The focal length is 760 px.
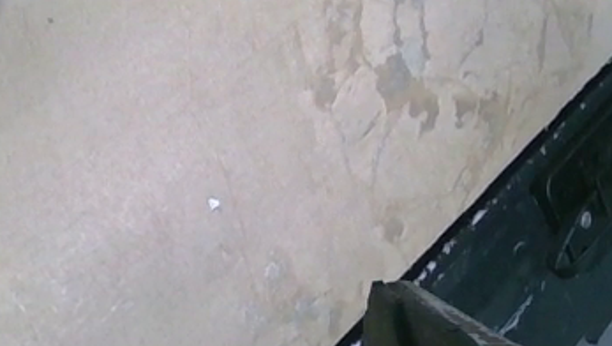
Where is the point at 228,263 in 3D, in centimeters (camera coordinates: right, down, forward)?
(-3.5, 4.0, 33.3)

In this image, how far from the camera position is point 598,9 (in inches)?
19.93

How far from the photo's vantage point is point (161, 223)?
312mm

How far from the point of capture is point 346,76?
14.76 inches

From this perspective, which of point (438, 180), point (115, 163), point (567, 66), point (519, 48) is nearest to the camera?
point (115, 163)

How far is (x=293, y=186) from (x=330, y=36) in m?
0.075

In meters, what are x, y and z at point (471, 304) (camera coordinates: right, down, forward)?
(0.088, 0.071, 0.428)

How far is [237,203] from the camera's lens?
1.101ft

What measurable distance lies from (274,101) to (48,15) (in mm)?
111

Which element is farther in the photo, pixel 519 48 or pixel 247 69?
pixel 519 48

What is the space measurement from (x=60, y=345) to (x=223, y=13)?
0.509ft

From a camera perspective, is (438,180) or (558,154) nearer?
(438,180)

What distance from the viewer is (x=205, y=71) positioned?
32.4 centimetres

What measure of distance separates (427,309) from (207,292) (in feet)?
0.673

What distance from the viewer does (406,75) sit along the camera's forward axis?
401 millimetres

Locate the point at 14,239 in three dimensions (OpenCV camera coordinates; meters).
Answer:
(-0.109, 0.025, 0.272)

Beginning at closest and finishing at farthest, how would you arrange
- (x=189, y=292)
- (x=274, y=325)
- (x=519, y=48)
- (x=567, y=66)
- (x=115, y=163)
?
1. (x=115, y=163)
2. (x=189, y=292)
3. (x=274, y=325)
4. (x=519, y=48)
5. (x=567, y=66)

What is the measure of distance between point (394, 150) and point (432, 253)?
0.062m

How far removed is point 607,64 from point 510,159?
4.52 inches

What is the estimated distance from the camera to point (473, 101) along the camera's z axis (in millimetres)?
433

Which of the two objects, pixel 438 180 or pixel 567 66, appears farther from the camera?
pixel 567 66

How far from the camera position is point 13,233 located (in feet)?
0.892

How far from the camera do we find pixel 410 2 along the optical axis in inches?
15.79
